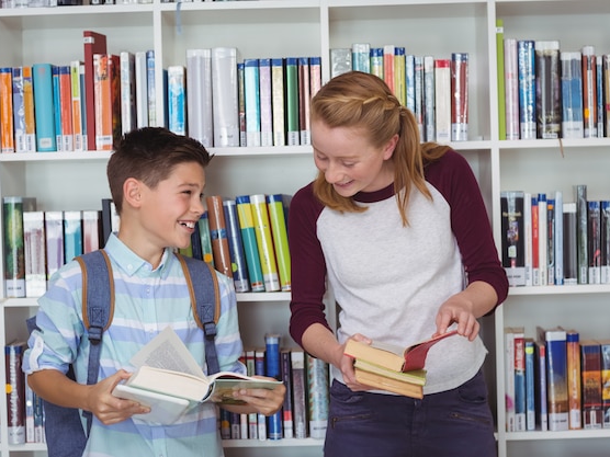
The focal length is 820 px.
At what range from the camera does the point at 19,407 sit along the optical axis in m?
2.50

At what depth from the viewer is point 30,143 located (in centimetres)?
250

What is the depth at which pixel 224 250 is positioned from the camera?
8.08ft

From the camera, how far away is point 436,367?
1.94 m

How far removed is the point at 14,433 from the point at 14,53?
1.21 meters

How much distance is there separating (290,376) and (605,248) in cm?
105

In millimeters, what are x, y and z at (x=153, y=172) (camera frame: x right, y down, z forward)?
(-386, -142, 2070)

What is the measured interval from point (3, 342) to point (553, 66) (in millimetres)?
1871

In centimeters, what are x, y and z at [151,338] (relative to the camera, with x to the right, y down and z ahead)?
(-37, 27, 198)

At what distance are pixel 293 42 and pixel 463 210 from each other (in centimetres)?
106

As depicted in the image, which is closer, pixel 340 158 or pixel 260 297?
pixel 340 158

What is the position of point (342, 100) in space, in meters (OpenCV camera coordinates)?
(0.08, -0.29, 1.82)

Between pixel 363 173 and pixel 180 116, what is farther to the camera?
pixel 180 116

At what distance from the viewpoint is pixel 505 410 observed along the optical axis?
251cm

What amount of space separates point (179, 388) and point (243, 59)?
56.7 inches

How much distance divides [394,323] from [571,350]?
0.86 m

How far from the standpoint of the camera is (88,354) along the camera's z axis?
196cm

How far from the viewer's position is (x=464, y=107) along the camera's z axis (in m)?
2.48

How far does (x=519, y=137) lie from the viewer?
250cm

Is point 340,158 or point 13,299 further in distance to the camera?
point 13,299

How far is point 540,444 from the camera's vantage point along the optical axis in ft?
9.26
